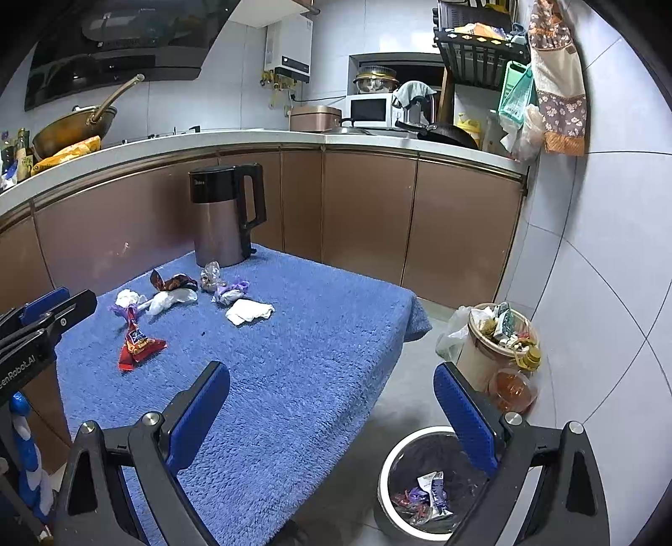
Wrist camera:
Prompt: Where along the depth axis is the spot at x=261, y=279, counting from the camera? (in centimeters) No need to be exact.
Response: Close to 54 centimeters.

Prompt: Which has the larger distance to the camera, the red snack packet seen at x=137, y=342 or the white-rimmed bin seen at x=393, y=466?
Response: The white-rimmed bin is farther.

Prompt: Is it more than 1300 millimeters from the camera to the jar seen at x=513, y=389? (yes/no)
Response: no

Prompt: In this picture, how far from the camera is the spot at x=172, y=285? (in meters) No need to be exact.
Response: I'd estimate 0.43 meters.

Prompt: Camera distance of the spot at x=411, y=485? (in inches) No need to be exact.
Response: About 18 inches.

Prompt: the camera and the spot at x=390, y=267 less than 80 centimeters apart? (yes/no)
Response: no

